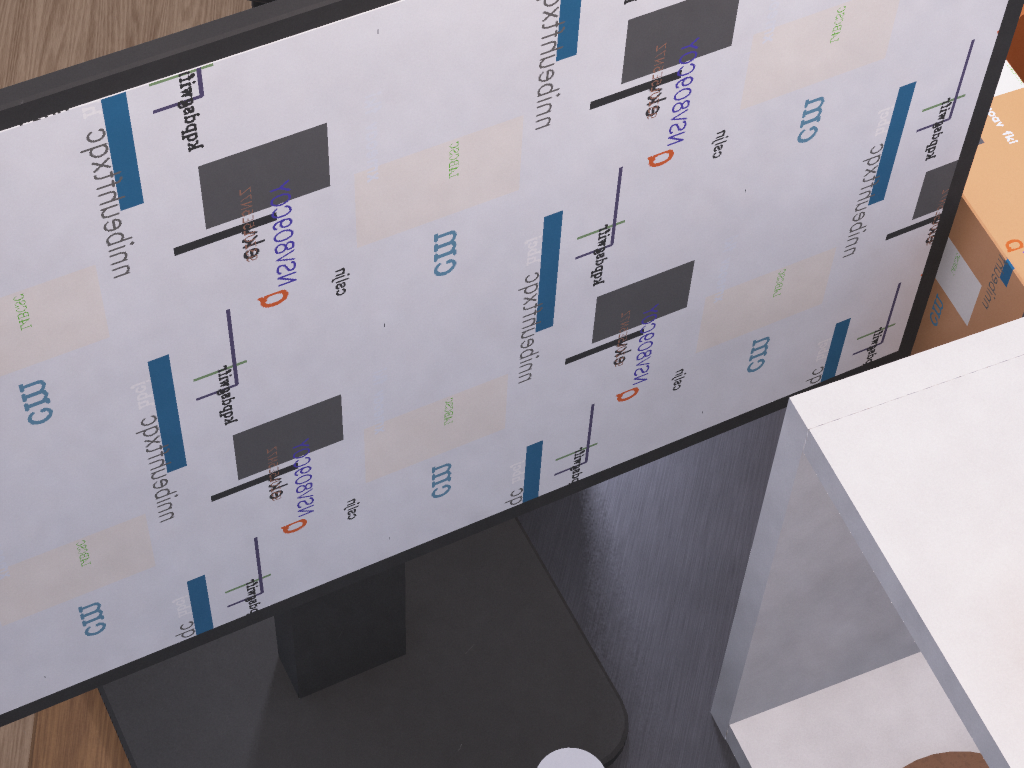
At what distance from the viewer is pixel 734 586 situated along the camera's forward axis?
1064 millimetres

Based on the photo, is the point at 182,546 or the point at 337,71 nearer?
the point at 337,71

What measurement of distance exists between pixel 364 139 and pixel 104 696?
410 mm

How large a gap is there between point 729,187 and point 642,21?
4.72 inches

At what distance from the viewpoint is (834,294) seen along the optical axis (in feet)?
3.030

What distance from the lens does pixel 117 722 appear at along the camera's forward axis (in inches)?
39.37

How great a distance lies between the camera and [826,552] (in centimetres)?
89.4

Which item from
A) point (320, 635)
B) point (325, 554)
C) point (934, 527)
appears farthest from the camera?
point (320, 635)

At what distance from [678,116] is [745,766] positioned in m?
0.363

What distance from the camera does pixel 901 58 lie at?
0.805 metres

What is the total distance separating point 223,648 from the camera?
102.4 cm

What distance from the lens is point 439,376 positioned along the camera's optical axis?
32.61 inches

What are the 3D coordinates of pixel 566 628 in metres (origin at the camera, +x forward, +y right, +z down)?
(1.036, 0.026, 0.118)

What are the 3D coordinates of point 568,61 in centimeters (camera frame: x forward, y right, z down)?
(71.4, 1.9, -10.7)

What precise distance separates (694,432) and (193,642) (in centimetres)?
24.0

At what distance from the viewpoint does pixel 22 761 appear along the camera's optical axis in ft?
5.718

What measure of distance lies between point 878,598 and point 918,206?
179 millimetres

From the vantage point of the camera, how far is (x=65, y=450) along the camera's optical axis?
0.753 meters

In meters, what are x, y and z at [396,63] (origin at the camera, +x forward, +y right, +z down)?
(0.675, -0.036, -0.100)

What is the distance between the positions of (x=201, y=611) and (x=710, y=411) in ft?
0.790

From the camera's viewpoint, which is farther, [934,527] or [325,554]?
[325,554]

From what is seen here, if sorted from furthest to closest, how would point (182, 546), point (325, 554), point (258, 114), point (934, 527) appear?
point (325, 554), point (182, 546), point (934, 527), point (258, 114)
